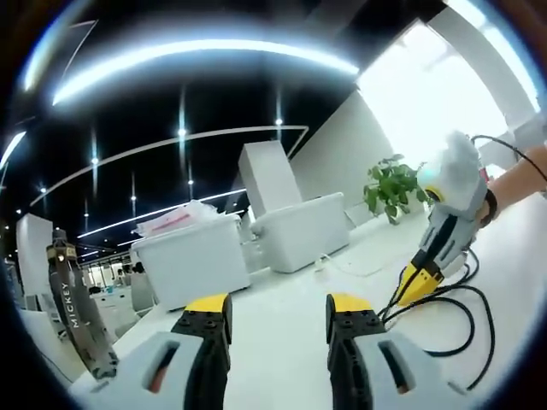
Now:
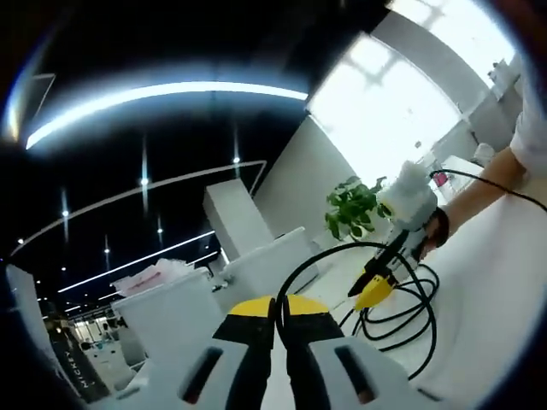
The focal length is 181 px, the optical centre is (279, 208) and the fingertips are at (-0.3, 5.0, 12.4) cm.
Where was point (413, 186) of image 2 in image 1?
[463, 164]
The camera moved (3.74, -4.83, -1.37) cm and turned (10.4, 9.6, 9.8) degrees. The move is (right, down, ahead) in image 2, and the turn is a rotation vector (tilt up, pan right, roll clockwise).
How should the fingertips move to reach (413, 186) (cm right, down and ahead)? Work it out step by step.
Match in image 1: (463, 164)
Lens distortion: too large to triangulate
Depth: about 18.0 cm
Right of the camera: about 16.7 cm
Down from the camera: about -2.7 cm
From the fingertips = (right, down, depth) - fingertips = (16.7, -2.7, 18.0) - (-0.3, 5.0, 12.4) = (17.0, -7.7, 5.6) cm
Between the fingers? no
